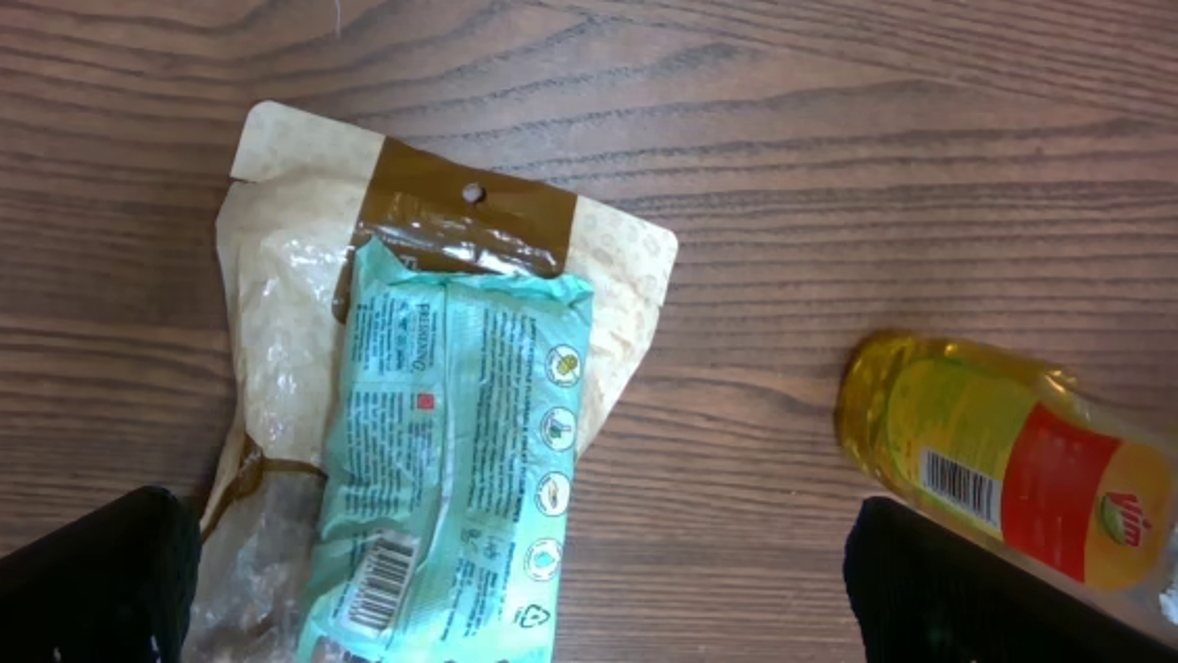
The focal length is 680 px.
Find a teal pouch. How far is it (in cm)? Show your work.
Location: (453, 430)
Edge pixels: (326, 448), (570, 482)
Size in the image = √((570 - 326)² + (482 - 448)²) = 246 px
True size ≈ 7.4 cm
Distance = focal length × true size / size in the image = 680 × 7.4 / 246 = 20.5 cm
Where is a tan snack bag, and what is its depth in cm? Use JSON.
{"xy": [336, 186], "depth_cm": 21.4}
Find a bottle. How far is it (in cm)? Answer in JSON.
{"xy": [1033, 465], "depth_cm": 19.8}
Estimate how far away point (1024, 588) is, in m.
0.067
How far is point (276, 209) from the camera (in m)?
0.209
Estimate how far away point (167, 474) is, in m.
0.232
